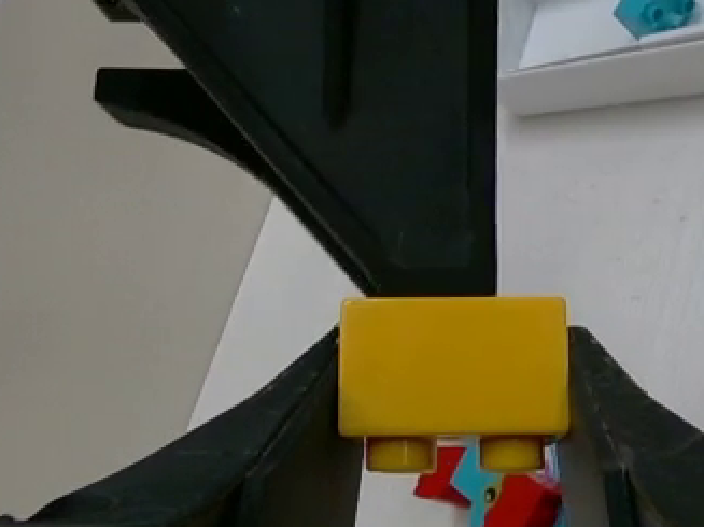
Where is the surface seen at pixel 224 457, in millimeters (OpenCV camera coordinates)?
(-13, 20, 92)

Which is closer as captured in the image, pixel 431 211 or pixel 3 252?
pixel 431 211

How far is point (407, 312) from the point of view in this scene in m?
0.119

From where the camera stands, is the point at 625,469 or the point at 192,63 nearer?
the point at 625,469

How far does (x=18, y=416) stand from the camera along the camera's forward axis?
1.926 ft

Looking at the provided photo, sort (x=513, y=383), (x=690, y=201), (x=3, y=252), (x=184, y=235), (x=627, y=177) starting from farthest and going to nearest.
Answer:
(x=184, y=235)
(x=3, y=252)
(x=627, y=177)
(x=690, y=201)
(x=513, y=383)

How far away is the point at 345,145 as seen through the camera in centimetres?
12.4

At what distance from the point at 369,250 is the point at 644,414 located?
45 mm

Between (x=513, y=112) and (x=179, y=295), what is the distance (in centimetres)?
29.0

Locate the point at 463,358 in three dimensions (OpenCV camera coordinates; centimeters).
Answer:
(1.6, 1.3, 11.6)

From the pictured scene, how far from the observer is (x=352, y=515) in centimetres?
13.4

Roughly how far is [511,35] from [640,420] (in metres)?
0.462

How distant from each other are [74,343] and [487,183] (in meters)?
0.531

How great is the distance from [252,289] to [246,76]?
545 millimetres

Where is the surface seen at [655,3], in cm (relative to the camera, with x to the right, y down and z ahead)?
(15.5, -13.4, 41.1)

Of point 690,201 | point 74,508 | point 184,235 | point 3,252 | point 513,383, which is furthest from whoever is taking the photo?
point 184,235

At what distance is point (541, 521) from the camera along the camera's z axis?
0.328 m

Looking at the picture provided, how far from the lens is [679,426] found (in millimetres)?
91

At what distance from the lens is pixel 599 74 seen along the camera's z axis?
0.427 m

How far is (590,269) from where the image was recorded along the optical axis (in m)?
0.424

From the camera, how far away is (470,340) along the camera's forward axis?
0.116m

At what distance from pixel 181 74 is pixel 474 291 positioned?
0.138m

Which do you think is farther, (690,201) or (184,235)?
(184,235)
